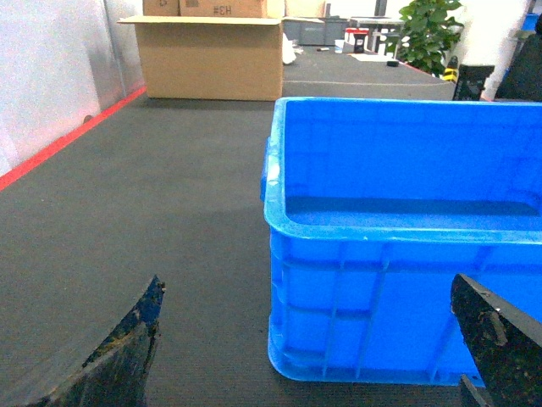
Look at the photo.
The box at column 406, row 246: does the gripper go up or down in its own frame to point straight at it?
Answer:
It's down in the gripper's frame.
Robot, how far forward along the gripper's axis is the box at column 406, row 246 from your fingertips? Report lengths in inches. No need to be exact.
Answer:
4 inches more.
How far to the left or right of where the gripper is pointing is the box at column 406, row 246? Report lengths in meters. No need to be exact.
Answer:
Looks like 0.07 meters to the right.
